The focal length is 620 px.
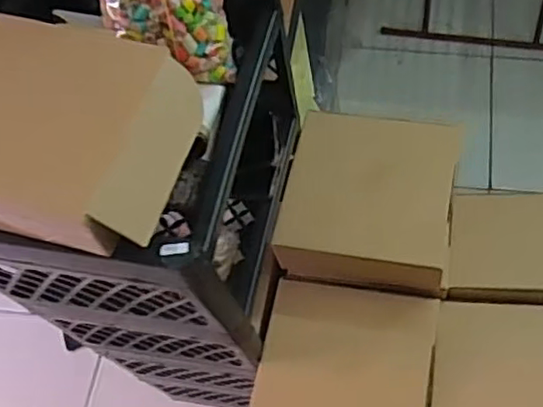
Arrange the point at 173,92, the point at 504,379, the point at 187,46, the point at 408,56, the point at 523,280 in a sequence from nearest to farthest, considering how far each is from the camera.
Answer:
the point at 173,92
the point at 187,46
the point at 504,379
the point at 523,280
the point at 408,56

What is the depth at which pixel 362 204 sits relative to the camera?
0.79 m

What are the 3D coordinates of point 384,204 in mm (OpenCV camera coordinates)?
(147, 1, 782)

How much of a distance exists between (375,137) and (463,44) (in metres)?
1.06

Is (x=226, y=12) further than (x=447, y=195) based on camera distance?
No

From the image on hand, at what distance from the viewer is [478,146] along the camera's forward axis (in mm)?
1544

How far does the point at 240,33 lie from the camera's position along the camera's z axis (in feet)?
2.05

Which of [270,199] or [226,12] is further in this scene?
[270,199]

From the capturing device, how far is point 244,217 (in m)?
0.78

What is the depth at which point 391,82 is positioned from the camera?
1733mm

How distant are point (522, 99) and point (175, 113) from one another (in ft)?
3.96

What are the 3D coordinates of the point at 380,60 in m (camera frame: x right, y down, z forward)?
(0.316, -0.408, 1.748)

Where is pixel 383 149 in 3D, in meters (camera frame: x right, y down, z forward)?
(0.148, -0.070, 0.790)

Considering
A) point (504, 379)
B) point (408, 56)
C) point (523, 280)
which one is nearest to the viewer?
point (504, 379)

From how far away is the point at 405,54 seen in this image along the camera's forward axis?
5.698 ft

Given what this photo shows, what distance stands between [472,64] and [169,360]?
3.933ft

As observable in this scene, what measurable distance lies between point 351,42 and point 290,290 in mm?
1115

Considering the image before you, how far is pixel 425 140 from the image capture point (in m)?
0.77

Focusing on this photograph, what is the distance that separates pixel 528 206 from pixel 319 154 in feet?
0.96

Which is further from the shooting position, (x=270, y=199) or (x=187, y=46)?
(x=270, y=199)

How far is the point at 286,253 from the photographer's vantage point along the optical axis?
2.657 ft

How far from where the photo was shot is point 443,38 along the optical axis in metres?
1.70

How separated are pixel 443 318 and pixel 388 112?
103.0cm
